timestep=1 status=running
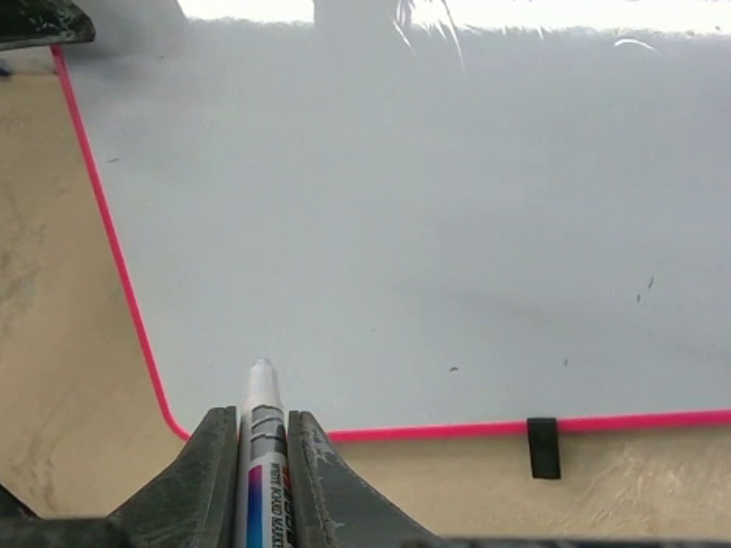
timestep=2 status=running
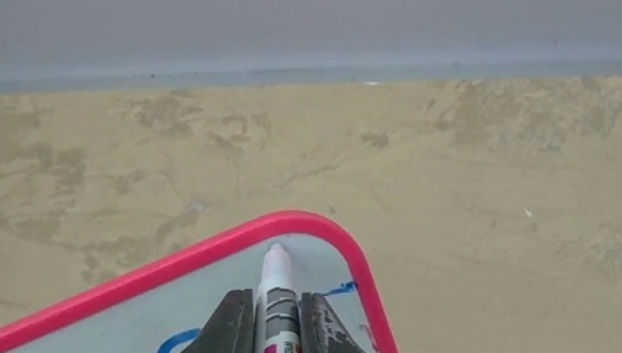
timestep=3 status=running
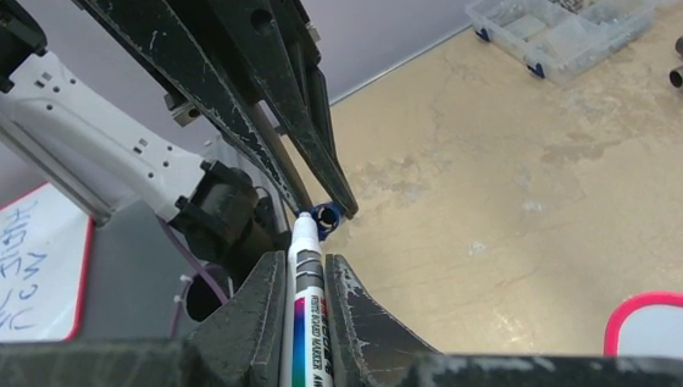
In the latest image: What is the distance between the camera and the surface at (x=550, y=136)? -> 57.6 cm
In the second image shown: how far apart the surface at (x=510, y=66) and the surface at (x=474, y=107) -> 6.5 cm
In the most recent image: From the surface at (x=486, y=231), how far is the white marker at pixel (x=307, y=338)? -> 47.3 cm
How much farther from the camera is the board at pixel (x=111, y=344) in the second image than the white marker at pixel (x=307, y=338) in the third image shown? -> 9.3 cm
